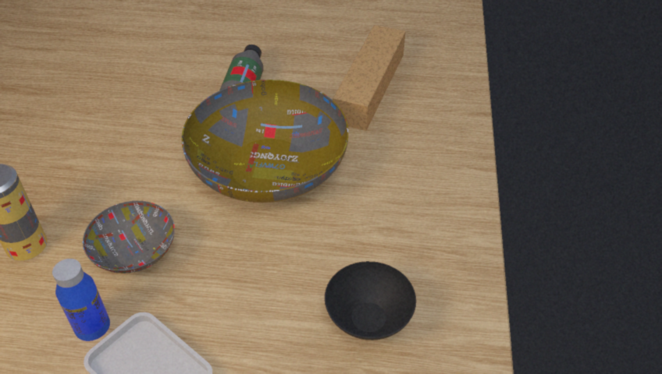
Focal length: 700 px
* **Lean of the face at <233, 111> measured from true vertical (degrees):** 43
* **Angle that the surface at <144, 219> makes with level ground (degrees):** 45
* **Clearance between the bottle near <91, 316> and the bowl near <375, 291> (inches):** 10.2
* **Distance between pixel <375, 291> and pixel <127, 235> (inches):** 13.4
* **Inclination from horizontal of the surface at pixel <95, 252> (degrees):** 49
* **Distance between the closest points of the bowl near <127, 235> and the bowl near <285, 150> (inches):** 2.4
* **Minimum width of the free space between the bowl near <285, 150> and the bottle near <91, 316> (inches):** 7.8
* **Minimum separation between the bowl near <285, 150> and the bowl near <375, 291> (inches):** 5.0
